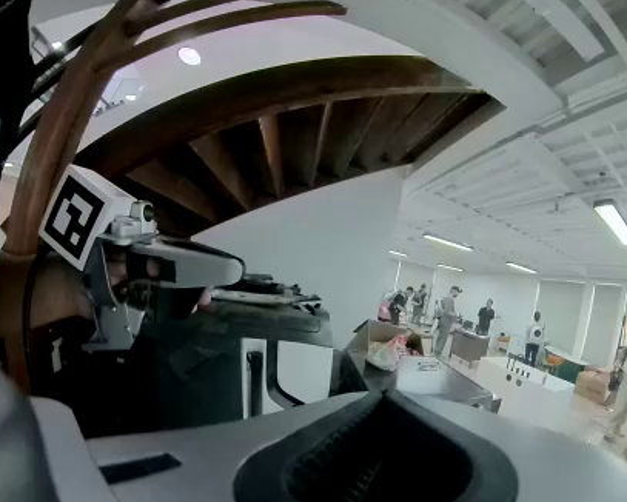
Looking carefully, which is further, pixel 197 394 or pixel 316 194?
pixel 316 194

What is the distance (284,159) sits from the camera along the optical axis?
5.605 ft

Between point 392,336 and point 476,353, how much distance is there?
405.4 centimetres

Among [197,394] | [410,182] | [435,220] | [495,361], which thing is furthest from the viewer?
[435,220]

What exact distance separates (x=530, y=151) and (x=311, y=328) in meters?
1.998

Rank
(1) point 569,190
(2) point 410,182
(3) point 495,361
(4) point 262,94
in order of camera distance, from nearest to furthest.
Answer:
1. (4) point 262,94
2. (1) point 569,190
3. (2) point 410,182
4. (3) point 495,361

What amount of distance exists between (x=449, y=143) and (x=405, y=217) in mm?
3129

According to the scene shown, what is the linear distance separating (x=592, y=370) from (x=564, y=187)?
444.1 centimetres

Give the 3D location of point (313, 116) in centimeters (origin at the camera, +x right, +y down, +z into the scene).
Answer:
(-2.7, -66.0, 110.6)

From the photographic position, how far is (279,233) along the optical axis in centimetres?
216.6

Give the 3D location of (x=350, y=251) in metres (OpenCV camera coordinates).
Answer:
(0.352, 0.005, 2.255)

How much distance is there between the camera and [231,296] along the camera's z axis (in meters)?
0.966

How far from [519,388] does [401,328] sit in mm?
2571

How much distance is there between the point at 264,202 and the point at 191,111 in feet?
4.195

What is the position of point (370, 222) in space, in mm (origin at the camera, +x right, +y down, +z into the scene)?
(555, -292, 2285)

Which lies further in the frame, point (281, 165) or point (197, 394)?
point (281, 165)

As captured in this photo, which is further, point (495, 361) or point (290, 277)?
point (495, 361)

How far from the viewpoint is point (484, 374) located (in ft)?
9.532

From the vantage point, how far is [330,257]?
2226 millimetres

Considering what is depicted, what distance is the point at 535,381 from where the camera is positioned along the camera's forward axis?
195.1 cm

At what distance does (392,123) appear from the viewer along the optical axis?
4.538ft

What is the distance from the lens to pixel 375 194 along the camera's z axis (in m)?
2.292

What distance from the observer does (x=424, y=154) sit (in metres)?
2.010
